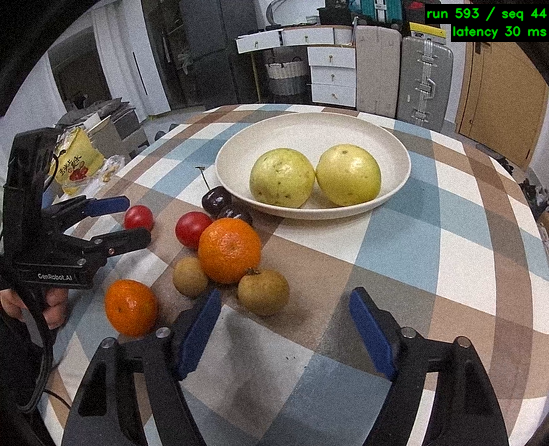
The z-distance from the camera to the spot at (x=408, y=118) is 1.263 meters.
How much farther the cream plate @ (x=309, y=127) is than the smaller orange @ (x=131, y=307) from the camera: 0.176 meters.
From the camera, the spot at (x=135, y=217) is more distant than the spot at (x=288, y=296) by 0.054 meters.
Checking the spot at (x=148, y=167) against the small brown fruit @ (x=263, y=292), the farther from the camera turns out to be the spot at (x=148, y=167).
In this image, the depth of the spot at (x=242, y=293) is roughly 0.129 meters.
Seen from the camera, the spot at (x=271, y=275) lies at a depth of 0.132 meters.
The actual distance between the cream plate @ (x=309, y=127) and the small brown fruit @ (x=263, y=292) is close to 0.268 meters.
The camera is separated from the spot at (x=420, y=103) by 1.101 meters.
